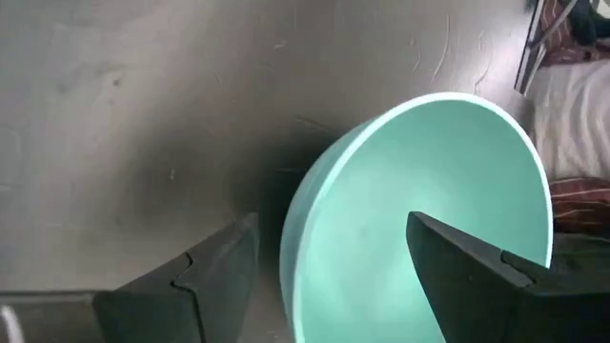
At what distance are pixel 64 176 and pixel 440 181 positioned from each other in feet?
0.651

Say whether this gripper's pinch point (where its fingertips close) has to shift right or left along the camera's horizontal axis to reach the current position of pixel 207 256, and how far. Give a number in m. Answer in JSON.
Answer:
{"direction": "left", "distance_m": 0.034}

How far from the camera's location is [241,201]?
0.181 m

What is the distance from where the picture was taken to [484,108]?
5.73 inches

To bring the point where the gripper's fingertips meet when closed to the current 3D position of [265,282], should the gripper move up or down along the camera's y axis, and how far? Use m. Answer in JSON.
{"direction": "down", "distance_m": 0.048}

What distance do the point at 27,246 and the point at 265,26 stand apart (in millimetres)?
162

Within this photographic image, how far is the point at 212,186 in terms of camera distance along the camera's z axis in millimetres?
172

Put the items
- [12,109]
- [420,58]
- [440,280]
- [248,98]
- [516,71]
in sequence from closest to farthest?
[440,280] < [12,109] < [248,98] < [420,58] < [516,71]

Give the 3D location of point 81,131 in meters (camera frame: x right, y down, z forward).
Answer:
(-0.106, -0.020, 0.143)

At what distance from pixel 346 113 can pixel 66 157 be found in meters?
0.158

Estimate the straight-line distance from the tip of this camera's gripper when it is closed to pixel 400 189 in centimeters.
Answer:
9.5

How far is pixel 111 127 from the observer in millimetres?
148

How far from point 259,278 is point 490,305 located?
0.476ft

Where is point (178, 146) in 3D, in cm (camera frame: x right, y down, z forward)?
(-6.8, -1.5, 16.3)

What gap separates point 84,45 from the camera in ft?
0.464

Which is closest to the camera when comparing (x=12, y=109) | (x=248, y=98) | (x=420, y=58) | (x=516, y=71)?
(x=12, y=109)

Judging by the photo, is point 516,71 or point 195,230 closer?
point 195,230

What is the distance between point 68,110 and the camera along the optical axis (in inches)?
5.52

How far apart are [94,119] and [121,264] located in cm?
7.2

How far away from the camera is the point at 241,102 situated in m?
0.177

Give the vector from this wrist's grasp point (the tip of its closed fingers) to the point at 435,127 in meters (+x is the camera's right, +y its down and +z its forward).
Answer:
(0.058, -0.044, 0.055)

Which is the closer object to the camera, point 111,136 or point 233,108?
point 111,136

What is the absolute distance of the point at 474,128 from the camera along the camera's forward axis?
15.8 centimetres

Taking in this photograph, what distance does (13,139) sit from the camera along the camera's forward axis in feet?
0.434

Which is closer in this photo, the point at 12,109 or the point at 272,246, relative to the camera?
the point at 12,109

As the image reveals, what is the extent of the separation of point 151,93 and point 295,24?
0.095m

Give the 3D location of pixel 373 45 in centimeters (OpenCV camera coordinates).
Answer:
(4.6, -9.1, 21.6)
